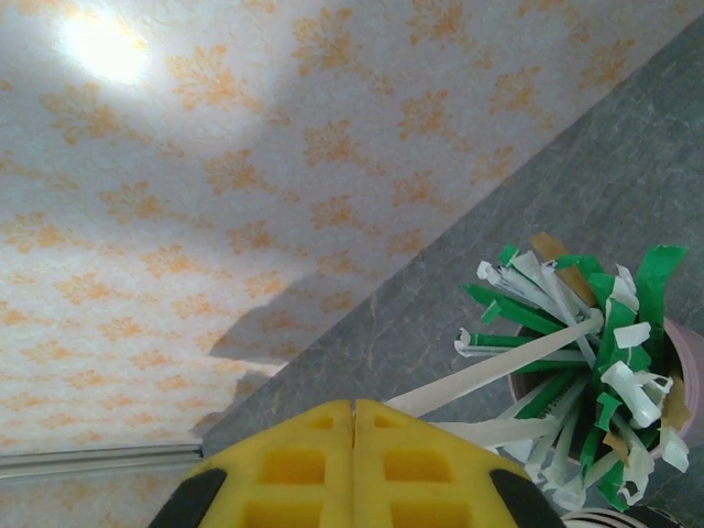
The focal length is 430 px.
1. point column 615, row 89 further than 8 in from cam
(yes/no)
Yes
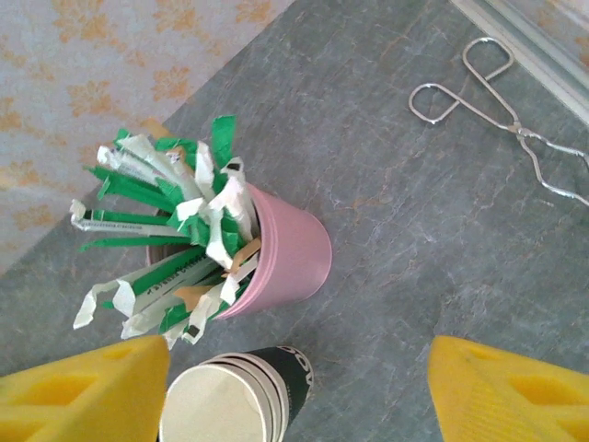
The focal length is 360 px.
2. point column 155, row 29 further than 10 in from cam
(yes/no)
Yes
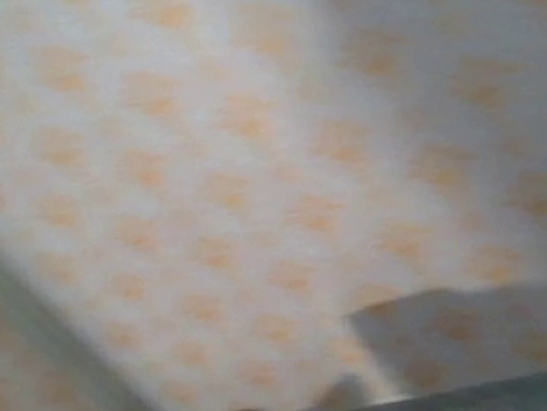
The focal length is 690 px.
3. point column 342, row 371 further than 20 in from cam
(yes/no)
Yes
